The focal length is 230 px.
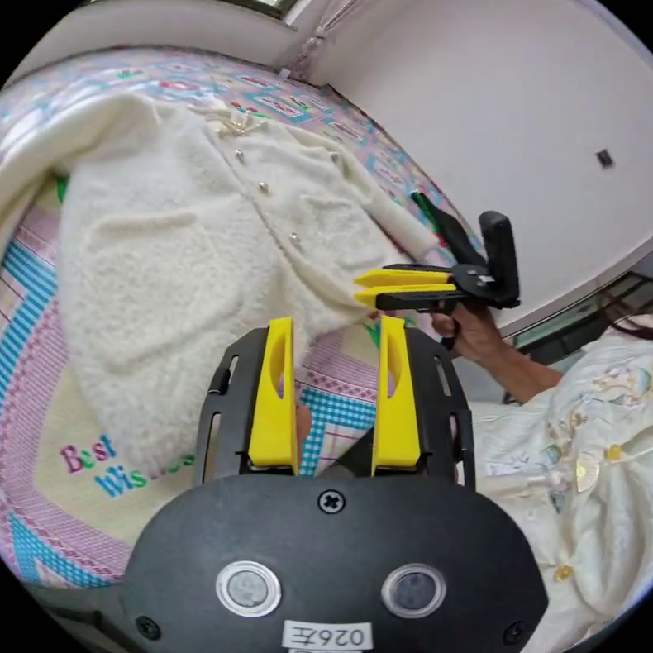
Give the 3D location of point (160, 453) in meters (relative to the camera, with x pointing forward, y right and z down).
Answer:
(0.129, -0.120, 0.091)

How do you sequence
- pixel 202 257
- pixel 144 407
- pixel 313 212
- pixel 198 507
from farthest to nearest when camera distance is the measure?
pixel 313 212
pixel 202 257
pixel 144 407
pixel 198 507

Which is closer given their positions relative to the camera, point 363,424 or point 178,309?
point 178,309

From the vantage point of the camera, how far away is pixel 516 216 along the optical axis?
86.7 cm

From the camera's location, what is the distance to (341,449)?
23.9 cm

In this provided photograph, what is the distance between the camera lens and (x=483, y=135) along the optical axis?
0.795 metres

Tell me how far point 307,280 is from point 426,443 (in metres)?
0.255

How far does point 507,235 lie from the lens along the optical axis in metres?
0.203

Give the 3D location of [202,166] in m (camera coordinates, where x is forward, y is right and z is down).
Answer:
(0.257, -0.179, -0.223)

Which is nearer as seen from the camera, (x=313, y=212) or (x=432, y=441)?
(x=432, y=441)

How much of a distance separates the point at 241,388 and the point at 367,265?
0.341m

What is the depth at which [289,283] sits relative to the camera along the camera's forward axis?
274 millimetres

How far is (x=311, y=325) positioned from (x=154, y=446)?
203mm

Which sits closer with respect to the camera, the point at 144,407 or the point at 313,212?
the point at 144,407

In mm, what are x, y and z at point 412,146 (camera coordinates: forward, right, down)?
(1110, 507, -1098)

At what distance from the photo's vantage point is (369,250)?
1.325 feet

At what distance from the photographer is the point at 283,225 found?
311 mm

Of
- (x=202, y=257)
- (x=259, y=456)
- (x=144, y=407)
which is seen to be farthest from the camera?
(x=202, y=257)

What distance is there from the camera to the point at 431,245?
488 mm

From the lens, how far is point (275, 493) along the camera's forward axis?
49mm

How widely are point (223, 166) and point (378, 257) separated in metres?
0.296

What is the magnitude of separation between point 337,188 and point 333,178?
0.027 m

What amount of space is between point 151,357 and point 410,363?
0.578ft
